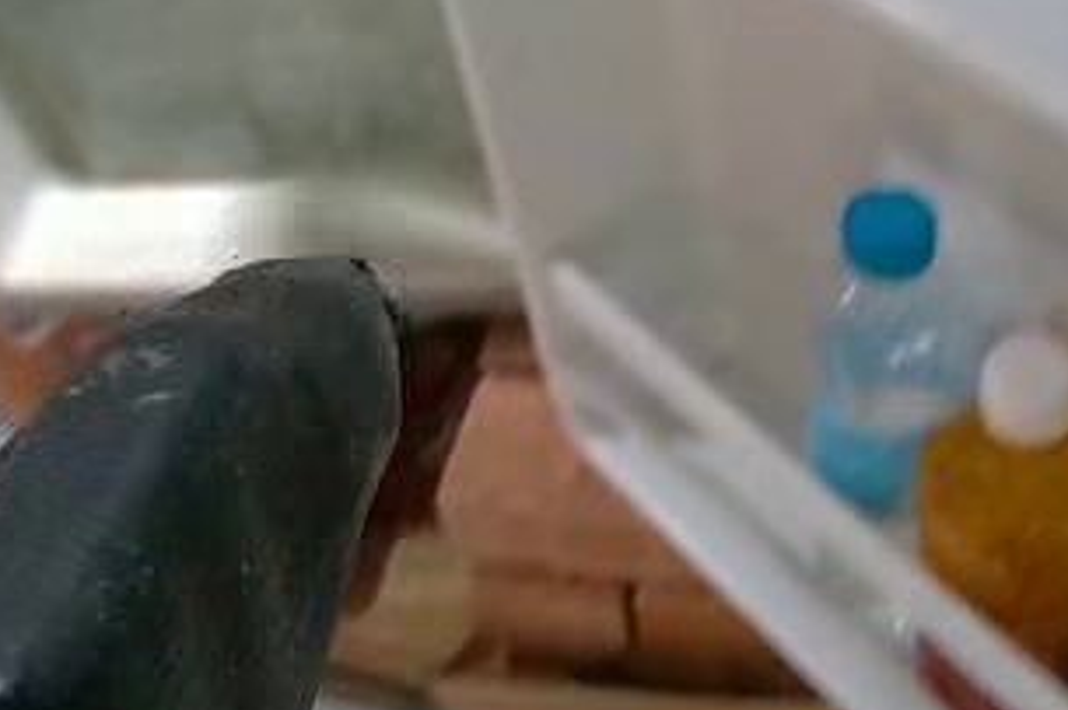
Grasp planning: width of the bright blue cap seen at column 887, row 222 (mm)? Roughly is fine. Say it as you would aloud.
thirty millimetres
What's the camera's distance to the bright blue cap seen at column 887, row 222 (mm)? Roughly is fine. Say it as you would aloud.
four hundred forty-five millimetres
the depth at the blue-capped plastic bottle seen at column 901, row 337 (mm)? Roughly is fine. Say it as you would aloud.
four hundred sixty-six millimetres
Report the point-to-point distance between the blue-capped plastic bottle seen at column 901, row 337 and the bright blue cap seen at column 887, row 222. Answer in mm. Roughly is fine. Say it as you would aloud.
forty-three millimetres
